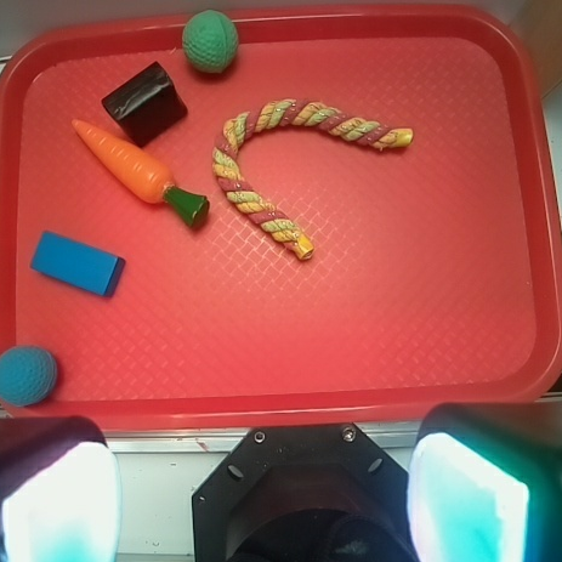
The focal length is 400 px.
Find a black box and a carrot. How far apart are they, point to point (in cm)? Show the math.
Black box: at (145, 104), depth ~ 26.7 cm
Carrot: at (131, 171), depth ~ 27.9 cm
Difference across the image ~ 4.4 cm
Depth difference = 27.9 - 26.7 = 1.2 cm
Distance = sqrt(difference across the image**2 + depth difference**2) = sqrt(4.4**2 + 1.2**2) = 4.6 cm
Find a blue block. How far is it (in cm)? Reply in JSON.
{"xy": [78, 264], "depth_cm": 27.9}
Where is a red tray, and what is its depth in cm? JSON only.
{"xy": [489, 242], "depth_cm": 28.4}
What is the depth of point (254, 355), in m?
0.281
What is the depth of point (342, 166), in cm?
29.2
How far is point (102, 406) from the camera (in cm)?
27.7
